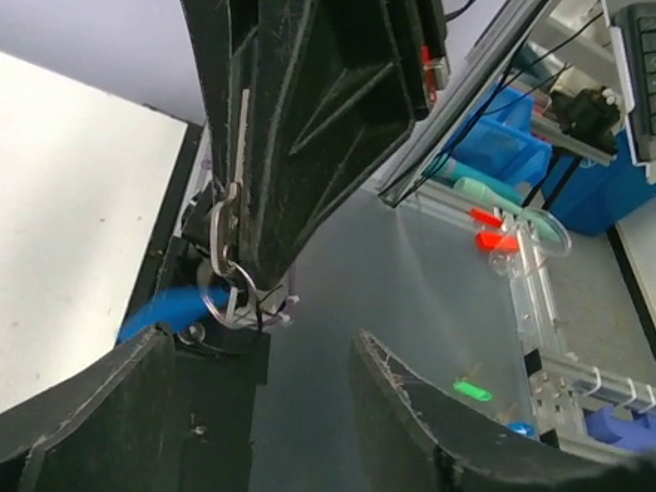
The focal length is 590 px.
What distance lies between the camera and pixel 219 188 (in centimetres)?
15.9

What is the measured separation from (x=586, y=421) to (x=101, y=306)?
0.655m

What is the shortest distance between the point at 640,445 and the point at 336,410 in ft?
1.504

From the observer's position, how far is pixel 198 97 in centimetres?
82.3

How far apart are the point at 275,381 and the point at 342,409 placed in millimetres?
82

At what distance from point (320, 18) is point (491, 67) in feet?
2.053

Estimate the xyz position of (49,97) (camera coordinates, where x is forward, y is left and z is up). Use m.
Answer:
(0.718, 0.352, 0.189)

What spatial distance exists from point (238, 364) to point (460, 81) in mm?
456

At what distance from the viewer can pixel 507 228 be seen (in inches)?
39.46

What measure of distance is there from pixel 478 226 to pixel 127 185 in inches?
22.09

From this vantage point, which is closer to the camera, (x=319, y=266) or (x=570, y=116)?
(x=319, y=266)

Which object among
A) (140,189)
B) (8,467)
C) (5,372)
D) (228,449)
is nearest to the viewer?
(8,467)

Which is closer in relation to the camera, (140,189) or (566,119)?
(140,189)

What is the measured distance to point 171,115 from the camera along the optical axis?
2.765ft

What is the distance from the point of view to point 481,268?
0.910 meters

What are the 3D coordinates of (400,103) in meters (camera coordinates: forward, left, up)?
(0.188, -0.023, 0.045)

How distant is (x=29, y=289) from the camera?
553 millimetres

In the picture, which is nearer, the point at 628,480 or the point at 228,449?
the point at 628,480

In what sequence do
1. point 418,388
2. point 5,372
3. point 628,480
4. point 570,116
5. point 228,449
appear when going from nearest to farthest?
point 628,480, point 418,388, point 5,372, point 228,449, point 570,116

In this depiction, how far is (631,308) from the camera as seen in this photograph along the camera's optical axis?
101.75 inches

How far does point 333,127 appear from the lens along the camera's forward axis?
6.99 inches

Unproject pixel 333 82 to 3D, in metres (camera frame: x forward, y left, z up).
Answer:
(0.179, -0.002, 0.049)

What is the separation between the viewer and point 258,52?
0.506 ft
